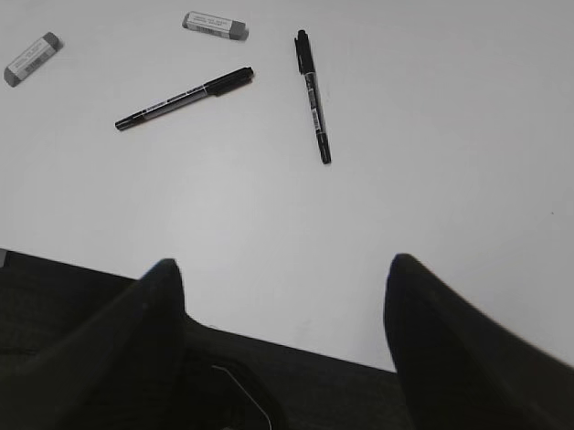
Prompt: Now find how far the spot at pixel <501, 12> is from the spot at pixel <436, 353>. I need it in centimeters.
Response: approximately 45.0 cm

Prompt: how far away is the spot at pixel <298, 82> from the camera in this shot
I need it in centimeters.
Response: approximately 42.6 cm

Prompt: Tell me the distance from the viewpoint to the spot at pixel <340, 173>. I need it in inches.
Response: approximately 15.8 in

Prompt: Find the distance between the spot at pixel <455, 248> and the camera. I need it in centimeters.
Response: approximately 37.9 cm

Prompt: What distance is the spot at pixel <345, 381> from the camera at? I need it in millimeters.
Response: approximately 1032 mm

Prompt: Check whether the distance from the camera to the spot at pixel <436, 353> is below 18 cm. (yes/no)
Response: yes

